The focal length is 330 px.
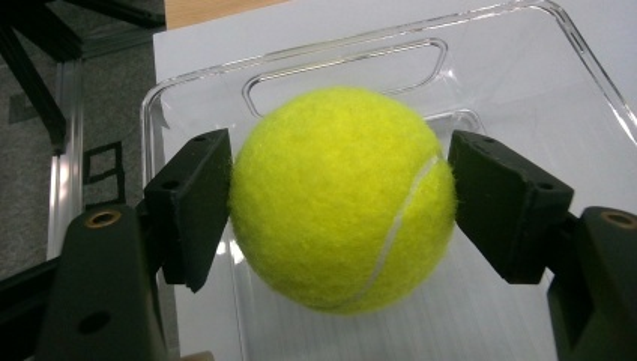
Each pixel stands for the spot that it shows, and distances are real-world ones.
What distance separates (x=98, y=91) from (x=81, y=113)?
0.092 metres

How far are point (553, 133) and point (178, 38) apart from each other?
0.247 metres

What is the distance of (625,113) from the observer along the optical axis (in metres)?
0.180

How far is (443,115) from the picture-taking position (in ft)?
0.614

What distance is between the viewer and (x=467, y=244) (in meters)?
0.163

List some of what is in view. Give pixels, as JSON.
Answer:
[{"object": "yellow ball", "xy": [341, 199]}]

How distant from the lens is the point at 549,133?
180mm

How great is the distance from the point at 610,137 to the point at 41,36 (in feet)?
4.582

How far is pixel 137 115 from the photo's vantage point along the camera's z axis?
40.48 inches

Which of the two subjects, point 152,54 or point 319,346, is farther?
point 152,54

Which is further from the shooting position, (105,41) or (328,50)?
(105,41)

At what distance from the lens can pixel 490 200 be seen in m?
0.087

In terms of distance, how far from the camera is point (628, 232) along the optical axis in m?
0.067

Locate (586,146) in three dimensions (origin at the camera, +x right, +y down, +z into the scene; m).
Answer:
(0.146, -0.018, 0.176)

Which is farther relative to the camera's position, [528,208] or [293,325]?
[293,325]

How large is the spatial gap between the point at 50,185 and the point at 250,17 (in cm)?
107.5

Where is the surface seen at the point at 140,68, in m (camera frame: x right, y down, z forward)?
(-0.596, -0.376, 1.085)

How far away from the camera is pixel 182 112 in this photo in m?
0.140
